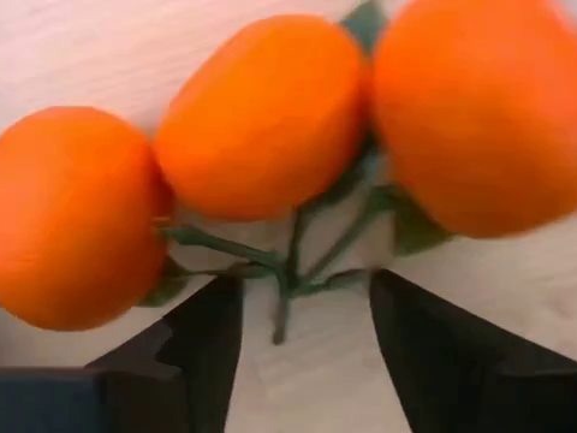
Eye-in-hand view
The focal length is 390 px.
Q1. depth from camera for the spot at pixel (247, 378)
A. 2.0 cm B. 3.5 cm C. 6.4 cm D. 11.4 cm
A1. D. 11.4 cm

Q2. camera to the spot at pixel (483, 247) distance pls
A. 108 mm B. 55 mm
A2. A. 108 mm

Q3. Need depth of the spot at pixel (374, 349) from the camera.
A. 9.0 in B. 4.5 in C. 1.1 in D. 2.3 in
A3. B. 4.5 in

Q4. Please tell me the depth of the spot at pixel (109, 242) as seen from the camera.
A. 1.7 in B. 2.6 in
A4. B. 2.6 in

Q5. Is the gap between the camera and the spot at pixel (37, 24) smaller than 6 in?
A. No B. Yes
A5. B. Yes

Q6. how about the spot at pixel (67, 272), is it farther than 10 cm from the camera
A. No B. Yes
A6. A. No

